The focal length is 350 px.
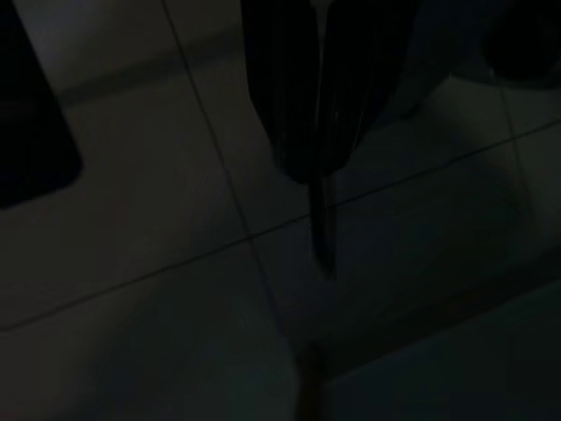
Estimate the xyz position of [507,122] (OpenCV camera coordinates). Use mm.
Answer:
(503, -210, 765)

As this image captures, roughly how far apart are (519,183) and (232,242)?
0.67 metres

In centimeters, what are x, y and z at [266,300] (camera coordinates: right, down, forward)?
(-2.8, 16.4, 68.1)

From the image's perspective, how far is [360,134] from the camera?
8.3 cm

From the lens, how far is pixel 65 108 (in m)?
0.61

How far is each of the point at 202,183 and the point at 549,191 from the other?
79.3cm

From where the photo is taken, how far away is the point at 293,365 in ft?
2.33

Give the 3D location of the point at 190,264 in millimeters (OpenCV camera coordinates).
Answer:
(-172, 91, 659)

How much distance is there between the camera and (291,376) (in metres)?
0.71

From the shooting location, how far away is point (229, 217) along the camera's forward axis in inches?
25.69

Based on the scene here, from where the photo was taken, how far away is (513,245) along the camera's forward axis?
81.2 cm

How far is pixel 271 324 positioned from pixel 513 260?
0.59 m

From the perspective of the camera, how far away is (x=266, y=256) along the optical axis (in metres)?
0.67

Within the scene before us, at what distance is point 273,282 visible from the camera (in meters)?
0.68

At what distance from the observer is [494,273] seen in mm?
812
